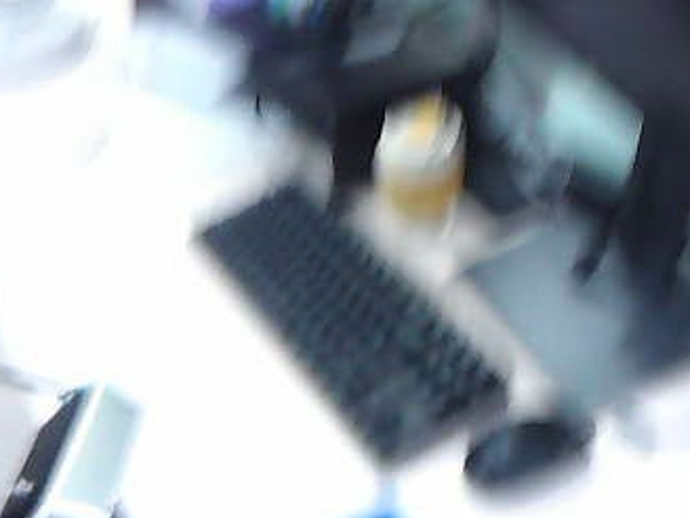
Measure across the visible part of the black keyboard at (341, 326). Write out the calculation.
Actual size ≈ 12.6 cm
Endpoints: (299, 361), (403, 278)
Size in pixels = √((403 - 299)² + (361 - 278)²) = 133 px
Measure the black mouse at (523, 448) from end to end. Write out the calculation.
Actual size ≈ 11.3 cm
Endpoints: (464, 472), (590, 423)
Size in pixels = √((590 - 464)² + (472 - 423)²) = 135 px
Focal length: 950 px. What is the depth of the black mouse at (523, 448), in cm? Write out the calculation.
Depth = focal length × actual size / size in pixels = 950 × 11.3 / 135 = 79.5 cm
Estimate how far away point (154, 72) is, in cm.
124.9
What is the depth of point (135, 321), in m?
0.90
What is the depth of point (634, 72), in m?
0.71
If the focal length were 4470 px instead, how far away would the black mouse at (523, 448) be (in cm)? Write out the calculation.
Depth = focal length × actual size / size in pixels = 4470 × 11.3 / 135 = 374.2 cm
